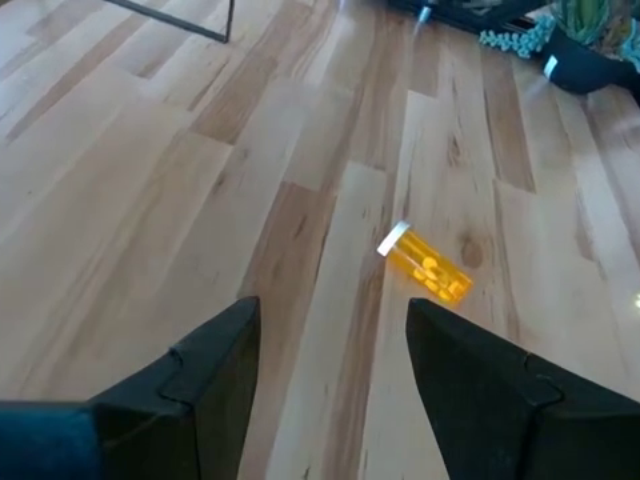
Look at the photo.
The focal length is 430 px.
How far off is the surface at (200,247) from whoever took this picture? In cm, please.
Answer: 27.4 centimetres.
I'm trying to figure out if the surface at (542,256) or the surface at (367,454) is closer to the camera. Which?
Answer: The surface at (367,454).
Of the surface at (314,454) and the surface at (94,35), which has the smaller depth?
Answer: The surface at (314,454).
